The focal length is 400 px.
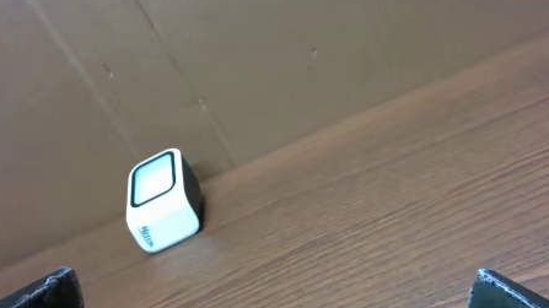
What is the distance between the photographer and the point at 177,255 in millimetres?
521

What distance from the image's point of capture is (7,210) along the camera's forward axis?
0.747 m

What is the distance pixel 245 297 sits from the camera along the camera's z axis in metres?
0.395

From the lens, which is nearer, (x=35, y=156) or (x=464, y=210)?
(x=464, y=210)

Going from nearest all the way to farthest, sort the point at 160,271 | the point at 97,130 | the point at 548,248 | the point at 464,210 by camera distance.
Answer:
1. the point at 548,248
2. the point at 464,210
3. the point at 160,271
4. the point at 97,130

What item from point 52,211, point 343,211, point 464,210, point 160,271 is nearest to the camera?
point 464,210

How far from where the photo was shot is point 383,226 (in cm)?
38.9

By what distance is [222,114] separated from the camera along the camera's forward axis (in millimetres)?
647

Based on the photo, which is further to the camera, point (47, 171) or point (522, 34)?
point (47, 171)

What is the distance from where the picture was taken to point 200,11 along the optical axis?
57.5cm

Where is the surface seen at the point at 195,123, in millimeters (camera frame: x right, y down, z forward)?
(-129, -51, 655)

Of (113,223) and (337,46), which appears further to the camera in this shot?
(113,223)

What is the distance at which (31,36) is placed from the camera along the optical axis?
59.9cm

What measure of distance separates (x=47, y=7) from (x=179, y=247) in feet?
1.321

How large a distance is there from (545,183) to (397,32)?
1.047ft

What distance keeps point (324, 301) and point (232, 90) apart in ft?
1.245

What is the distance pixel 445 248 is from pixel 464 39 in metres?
0.378

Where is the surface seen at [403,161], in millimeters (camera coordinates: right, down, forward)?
(152, 9, 468)

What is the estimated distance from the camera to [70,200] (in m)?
0.732

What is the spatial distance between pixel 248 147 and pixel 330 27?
235 mm

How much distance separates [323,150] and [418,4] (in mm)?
249

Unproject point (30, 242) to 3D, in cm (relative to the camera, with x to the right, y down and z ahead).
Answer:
(-48.0, 17.4, 78.0)

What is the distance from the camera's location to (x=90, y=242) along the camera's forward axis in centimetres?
69.2
